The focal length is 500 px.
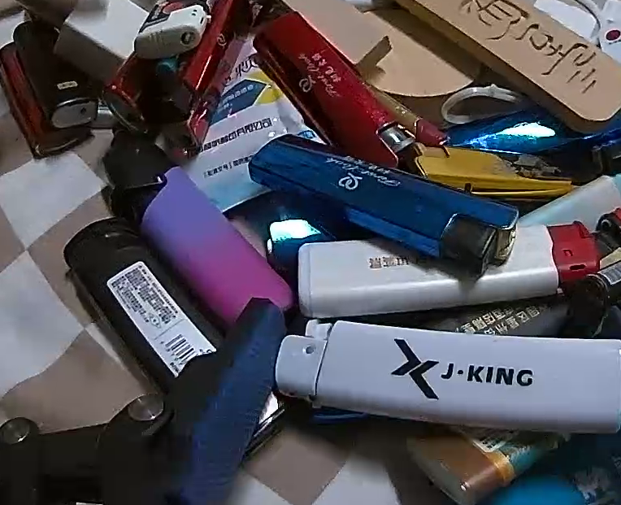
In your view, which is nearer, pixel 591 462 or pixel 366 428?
pixel 591 462

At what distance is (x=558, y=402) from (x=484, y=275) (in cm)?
4.0

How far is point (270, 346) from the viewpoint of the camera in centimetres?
11.2

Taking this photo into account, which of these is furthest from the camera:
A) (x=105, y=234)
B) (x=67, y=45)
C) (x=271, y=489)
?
(x=67, y=45)

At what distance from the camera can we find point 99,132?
0.186 metres

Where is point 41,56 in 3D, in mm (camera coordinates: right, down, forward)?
(-119, -74, 180)

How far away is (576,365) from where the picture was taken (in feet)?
0.299

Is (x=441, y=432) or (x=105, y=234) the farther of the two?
(x=105, y=234)

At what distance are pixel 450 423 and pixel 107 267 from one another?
3.86 inches

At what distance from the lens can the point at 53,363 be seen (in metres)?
0.130

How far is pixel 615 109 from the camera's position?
155 millimetres

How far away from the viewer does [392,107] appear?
0.159 metres

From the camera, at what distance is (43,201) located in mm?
163

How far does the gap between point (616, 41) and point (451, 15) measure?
10.1 cm

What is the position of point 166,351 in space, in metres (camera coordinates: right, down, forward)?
(-0.037, 0.025, 0.123)

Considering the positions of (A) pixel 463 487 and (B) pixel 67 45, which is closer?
(A) pixel 463 487

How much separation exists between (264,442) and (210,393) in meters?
0.039

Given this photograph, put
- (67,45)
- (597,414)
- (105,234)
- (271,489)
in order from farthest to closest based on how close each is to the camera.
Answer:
(67,45) → (105,234) → (271,489) → (597,414)

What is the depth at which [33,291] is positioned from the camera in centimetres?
14.2

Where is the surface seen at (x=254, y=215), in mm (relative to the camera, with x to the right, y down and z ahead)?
(-18, -11, 160)

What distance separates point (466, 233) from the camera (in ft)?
0.374

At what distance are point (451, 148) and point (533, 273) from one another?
0.055 metres

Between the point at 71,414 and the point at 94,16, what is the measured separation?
140 mm
